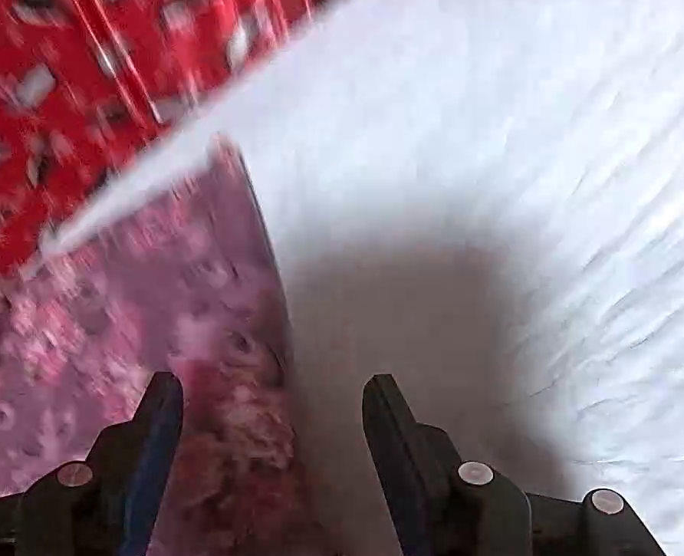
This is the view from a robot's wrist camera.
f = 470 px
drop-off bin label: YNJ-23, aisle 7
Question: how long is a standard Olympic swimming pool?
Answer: A standard Olympic pool is 50 metres long.

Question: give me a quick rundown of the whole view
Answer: Two dark gripper fingers point up from the bottom edge over a wrinkled white surface. A purple item with a pink print lies at the left, and a red patterned material fills the top left corner. A soft shadow falls on the white area near the middle.

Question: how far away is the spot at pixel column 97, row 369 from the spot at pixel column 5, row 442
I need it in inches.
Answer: 3.5 inches.

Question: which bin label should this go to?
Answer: YNJ-23

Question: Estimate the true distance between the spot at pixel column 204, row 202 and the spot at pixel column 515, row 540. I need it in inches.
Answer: 7.2 inches.

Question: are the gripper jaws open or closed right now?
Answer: open

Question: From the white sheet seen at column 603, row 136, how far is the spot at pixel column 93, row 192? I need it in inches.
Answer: 14.7 inches.

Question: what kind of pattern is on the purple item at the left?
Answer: It has a floral-looking print in pinks and reds over a purple background.

